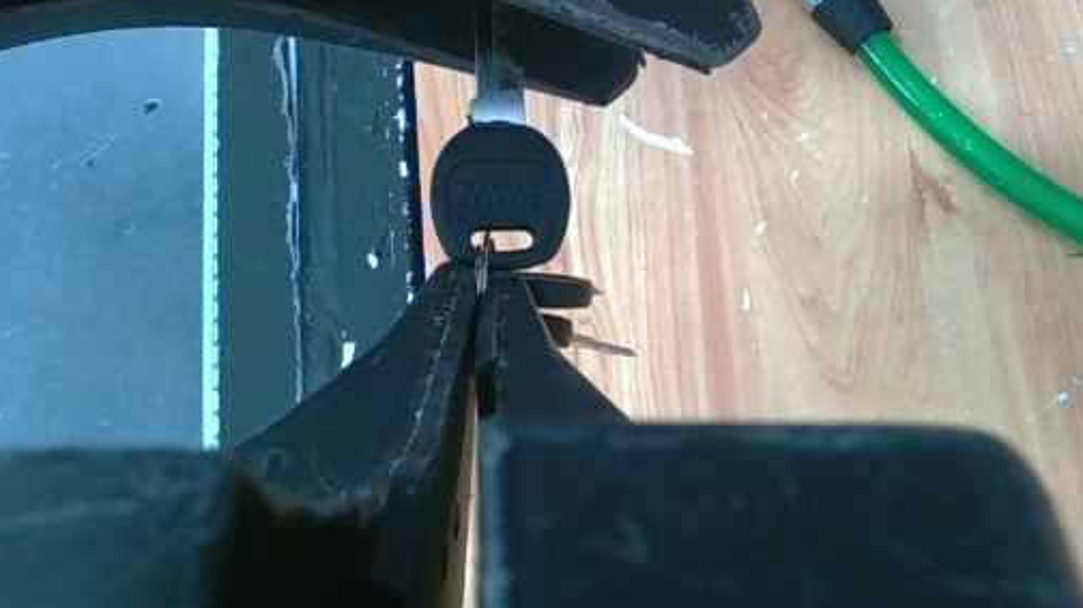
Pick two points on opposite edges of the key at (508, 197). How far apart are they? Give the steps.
Physical span ≈ 2.2 cm
Edges: (430, 197), (570, 197)
Apparent span = 570 − 430 = 140 px
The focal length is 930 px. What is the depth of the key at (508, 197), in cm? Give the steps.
Depth = focal length × physical span / apparent span = 930 × 2.2 / 140 = 14.6 cm
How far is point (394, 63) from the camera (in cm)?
42.7
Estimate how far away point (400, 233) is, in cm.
40.9
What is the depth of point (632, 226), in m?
0.351
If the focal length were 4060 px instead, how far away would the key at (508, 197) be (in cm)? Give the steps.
Depth = focal length × physical span / apparent span = 4060 × 2.2 / 140 = 63.8 cm
